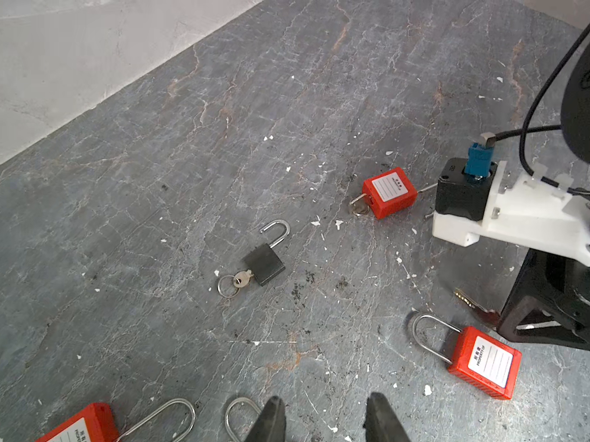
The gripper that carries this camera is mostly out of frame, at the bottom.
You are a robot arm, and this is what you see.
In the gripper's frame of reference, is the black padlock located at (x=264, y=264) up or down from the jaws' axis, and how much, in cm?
5.2 down
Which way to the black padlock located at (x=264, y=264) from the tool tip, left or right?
left
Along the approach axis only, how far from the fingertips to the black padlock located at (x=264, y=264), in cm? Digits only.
18.8
